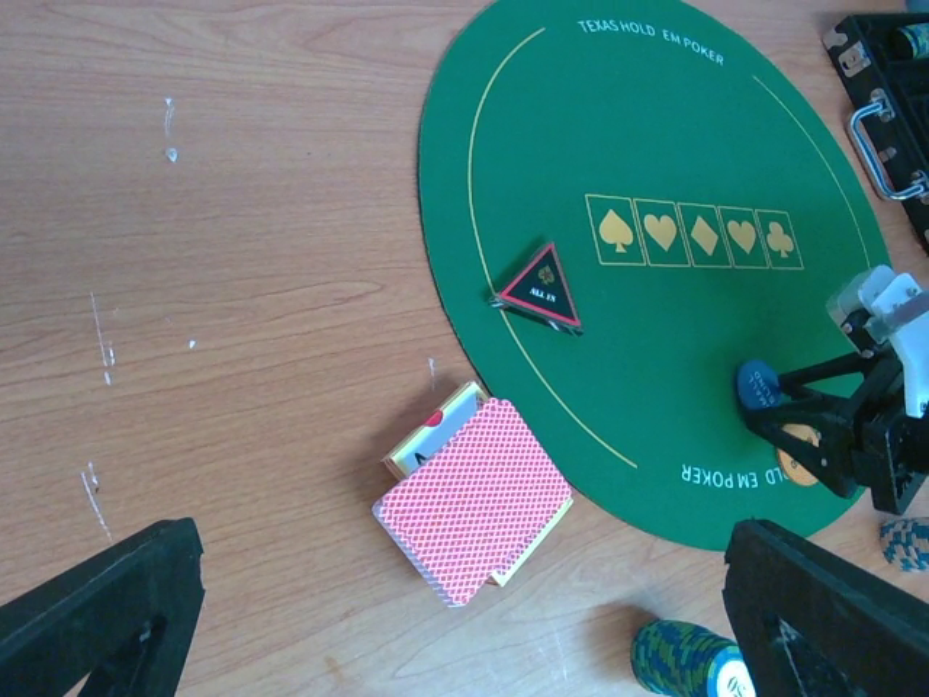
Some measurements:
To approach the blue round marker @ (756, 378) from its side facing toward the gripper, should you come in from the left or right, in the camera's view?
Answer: left
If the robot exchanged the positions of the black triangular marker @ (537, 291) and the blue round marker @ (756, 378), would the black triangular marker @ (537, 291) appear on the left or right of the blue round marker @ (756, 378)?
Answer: right
